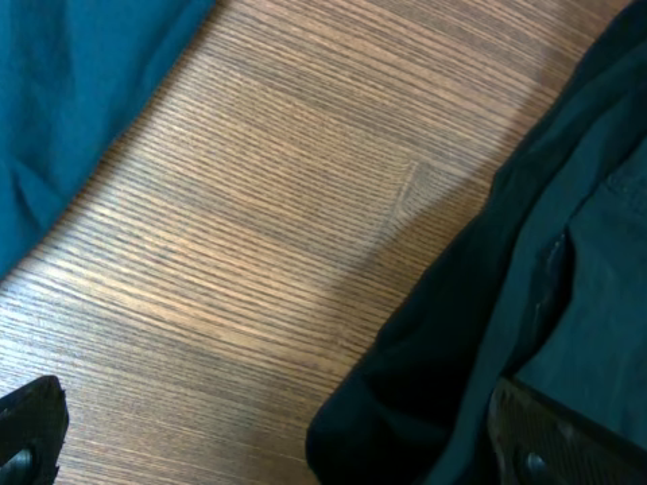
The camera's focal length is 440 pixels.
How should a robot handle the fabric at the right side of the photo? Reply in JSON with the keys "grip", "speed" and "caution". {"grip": "pinch a fold gently but firmly", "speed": "slow", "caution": "avoid snagging or pulling hard on the seams"}
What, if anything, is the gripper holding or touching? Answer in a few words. Dark teal fabric, at the right finger
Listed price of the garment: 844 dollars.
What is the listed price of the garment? The listed price of the garment is 844 dollars.
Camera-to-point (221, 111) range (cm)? 15.5
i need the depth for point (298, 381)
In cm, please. 17.9
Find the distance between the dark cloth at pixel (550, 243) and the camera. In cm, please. 18.4
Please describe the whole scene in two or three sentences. A brown wood-grain surface with fine dark lines runs diagonally across the view. Teal fabric covers the upper left corner, and a darker, folded teal fabric with visible stitching lies along the right. Two black gripper fingers show at the bottom corners.
